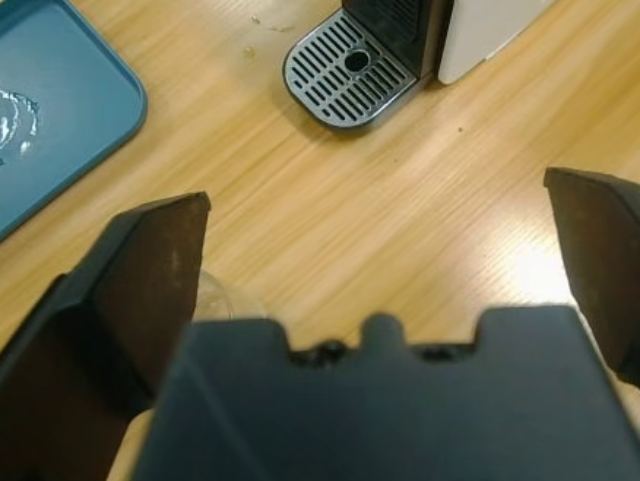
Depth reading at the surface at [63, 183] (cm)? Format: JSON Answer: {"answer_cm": 34}
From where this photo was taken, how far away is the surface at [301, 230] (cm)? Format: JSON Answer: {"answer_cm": 32}
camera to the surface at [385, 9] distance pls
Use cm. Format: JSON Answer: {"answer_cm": 28}
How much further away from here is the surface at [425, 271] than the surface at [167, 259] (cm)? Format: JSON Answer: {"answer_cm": 20}
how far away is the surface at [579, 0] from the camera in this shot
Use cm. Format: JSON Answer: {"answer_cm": 33}
